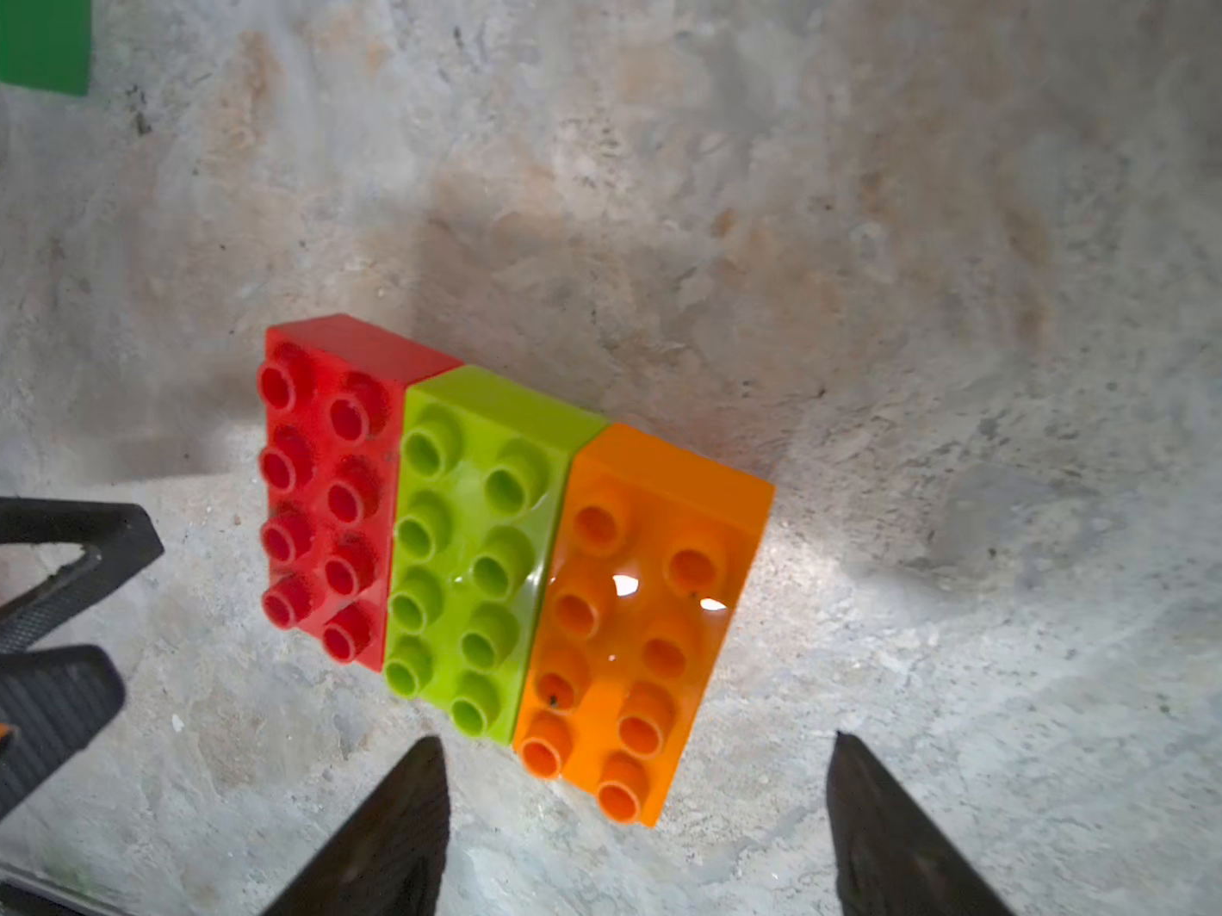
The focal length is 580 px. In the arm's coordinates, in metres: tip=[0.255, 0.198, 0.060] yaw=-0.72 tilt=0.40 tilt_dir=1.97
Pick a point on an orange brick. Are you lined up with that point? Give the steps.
Orange brick: pixel (664, 516)
Going straight down, the gripper lands at: (643, 741)
Gap right in the image: about 0.001 m
Gap up in the image: about 0.038 m
Image right, in the arm's axes = (cos(yaw), sin(yaw)) = (cos(-0.72), sin(-0.72)) = (0.752, -0.659)
Image up, in the arm's axes = (-sin(yaw), cos(yaw)) = (0.659, 0.752)
Move = gap right * image right + gap up * image up = 0.001 * (0.752, -0.659) + 0.038 * (0.659, 0.752) = (0.026, 0.028) m
New position = tip + move = (0.255, 0.198) + (0.026, 0.028) = (0.281, 0.226) m
Length of the move = sqrt(0.026^2 + 0.028^2) = 0.038 m
Lined up (within 0.02 m)? 0.038 >= 0.02, so no
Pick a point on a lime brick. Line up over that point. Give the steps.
Lime brick: pixel (492, 440)
Going straight down, the gripper lands at: (643, 741)
Gap right in the image: about -0.028 m
Gap up in the image: about 0.046 m
Image right, in the arm's axes = (cos(yaw), sin(yaw)) = (cos(-0.72), sin(-0.72)) = (0.752, -0.659)
Image up, in the arm's axes = (-sin(yaw), cos(yaw)) = (0.659, 0.752)
Move = gap right * image right + gap up * image up = -0.028 * (0.752, -0.659) + 0.046 * (0.659, 0.752) = (0.009, 0.053) m
New position = tip + move = (0.255, 0.198) + (0.009, 0.053) = (0.264, 0.251) m
Length of the move = sqrt(0.009^2 + 0.053^2) = 0.054 m
Lined up before the move (within 0.02 m)? 0.054 >= 0.02, so no
